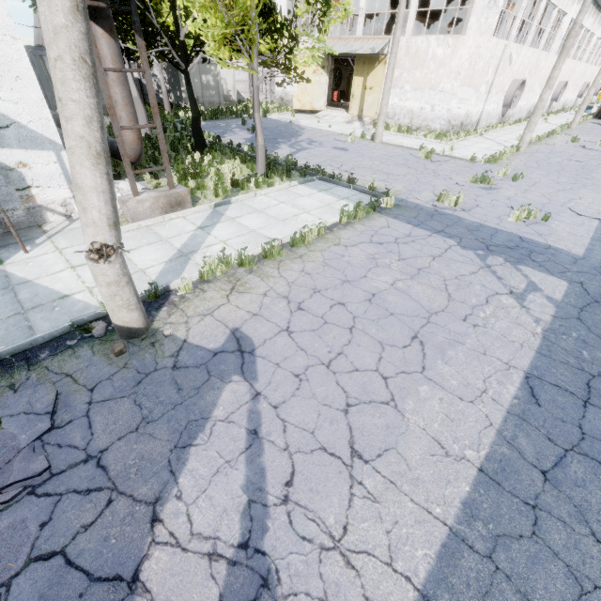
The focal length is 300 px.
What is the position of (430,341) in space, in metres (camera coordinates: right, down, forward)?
(2.19, 0.69, 5.05)

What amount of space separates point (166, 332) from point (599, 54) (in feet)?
234

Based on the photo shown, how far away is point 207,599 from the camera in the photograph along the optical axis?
99.1 inches

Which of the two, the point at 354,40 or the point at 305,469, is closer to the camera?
the point at 305,469

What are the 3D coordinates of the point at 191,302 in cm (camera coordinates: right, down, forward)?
(-203, 4, 556)

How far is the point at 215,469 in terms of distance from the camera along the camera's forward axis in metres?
3.32

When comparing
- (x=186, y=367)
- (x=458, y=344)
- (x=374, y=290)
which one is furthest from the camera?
(x=374, y=290)

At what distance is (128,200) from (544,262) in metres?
10.6

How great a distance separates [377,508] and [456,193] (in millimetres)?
11440

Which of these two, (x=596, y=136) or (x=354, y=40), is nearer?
(x=354, y=40)

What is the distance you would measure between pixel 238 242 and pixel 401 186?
756 cm

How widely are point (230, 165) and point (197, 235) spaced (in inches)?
226

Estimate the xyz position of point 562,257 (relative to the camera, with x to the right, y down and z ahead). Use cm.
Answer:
(665, -109, 764)

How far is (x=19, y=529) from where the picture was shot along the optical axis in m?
2.83

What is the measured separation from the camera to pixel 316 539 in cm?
287

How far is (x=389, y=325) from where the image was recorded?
5320mm

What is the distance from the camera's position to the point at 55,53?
2854 millimetres

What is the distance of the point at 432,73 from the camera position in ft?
66.4

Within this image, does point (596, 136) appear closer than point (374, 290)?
No

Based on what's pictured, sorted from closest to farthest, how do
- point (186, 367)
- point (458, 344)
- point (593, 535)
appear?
point (593, 535) < point (186, 367) < point (458, 344)

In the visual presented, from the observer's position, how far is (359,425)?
12.5 ft

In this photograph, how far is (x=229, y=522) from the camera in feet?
9.66

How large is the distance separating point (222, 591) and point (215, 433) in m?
1.43
